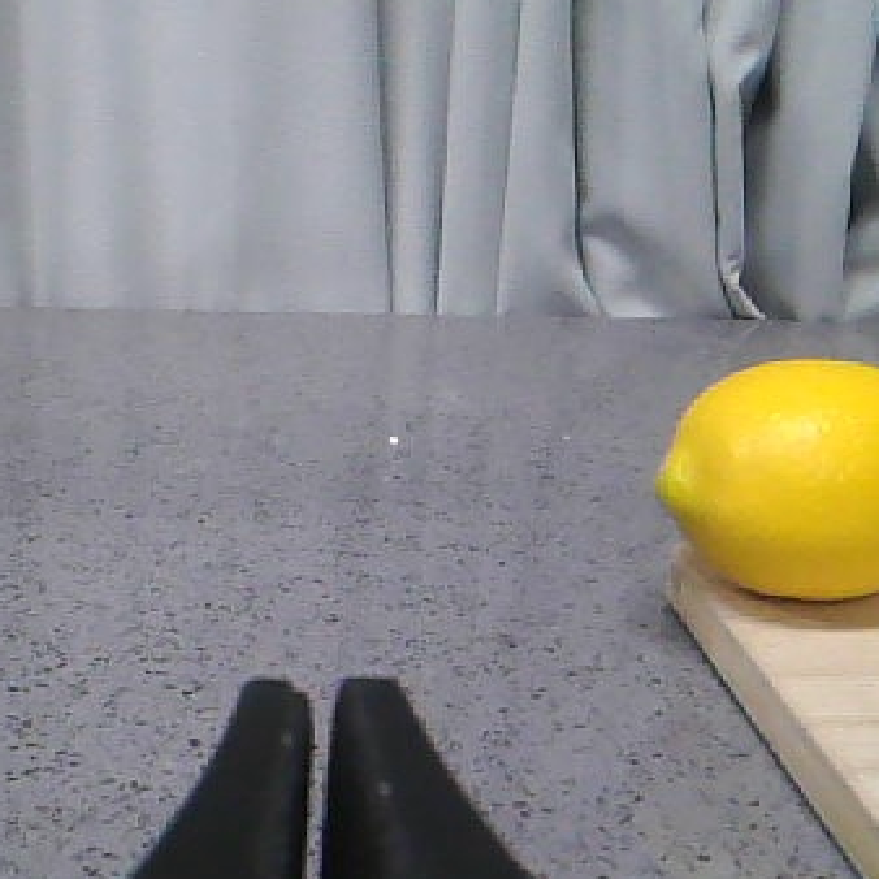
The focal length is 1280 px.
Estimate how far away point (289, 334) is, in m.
0.662
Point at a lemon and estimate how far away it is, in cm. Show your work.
Pixel: (817, 477)
Opposite edges: (823, 360), (823, 599)
Size in pixels = 599 - 360 = 239 px
Physical size ≈ 6.3 cm
Distance from the camera = focal length × physical size / size in pixels = 1280 × 6.3 / 239 = 33.7 cm
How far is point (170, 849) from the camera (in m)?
0.084
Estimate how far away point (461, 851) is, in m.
0.085
